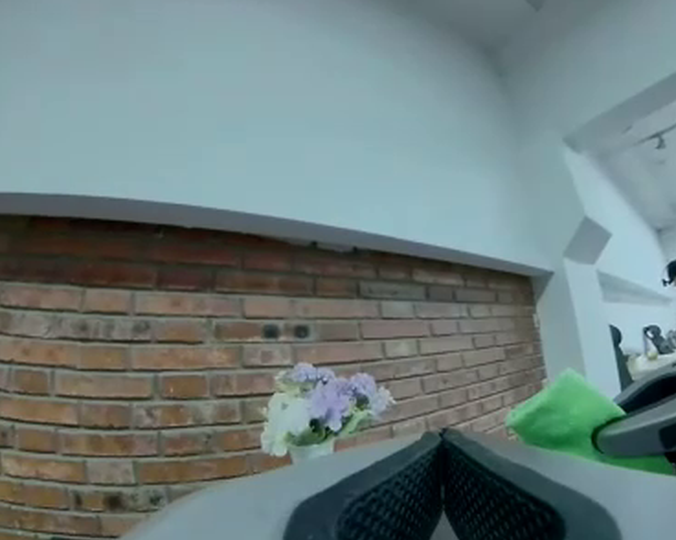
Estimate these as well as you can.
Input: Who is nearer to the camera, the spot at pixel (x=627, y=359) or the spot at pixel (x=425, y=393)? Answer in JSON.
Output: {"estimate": "spot at pixel (x=425, y=393)"}
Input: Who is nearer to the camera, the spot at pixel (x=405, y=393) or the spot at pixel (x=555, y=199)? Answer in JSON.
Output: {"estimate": "spot at pixel (x=405, y=393)"}
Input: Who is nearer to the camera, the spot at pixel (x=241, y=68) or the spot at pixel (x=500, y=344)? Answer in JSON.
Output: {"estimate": "spot at pixel (x=241, y=68)"}
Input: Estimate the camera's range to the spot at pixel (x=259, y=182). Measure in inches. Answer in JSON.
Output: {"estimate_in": 24.9}
